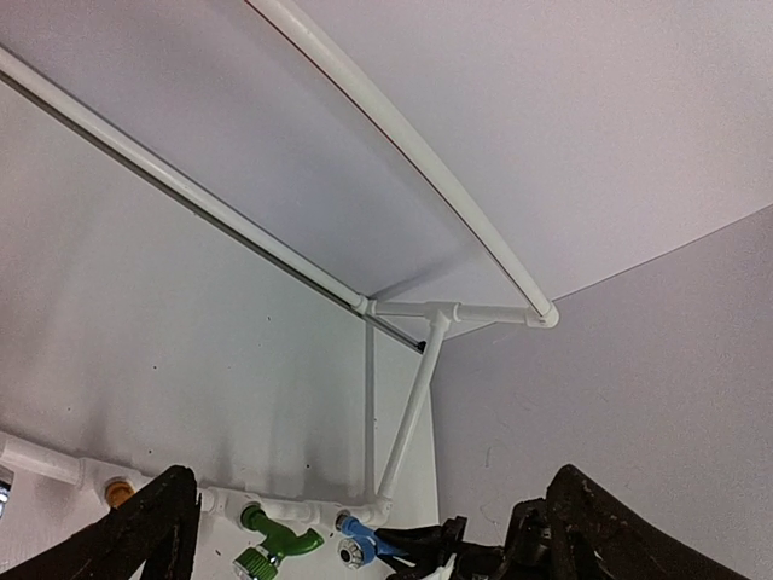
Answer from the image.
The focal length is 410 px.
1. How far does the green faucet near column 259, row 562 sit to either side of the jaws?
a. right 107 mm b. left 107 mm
b.
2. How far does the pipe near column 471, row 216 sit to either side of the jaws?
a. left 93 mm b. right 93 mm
b.
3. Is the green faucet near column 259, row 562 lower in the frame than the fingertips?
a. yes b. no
a.
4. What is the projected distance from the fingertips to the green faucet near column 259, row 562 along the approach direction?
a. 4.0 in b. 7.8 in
a.
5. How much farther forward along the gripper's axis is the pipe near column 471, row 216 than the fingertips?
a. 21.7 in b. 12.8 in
b.
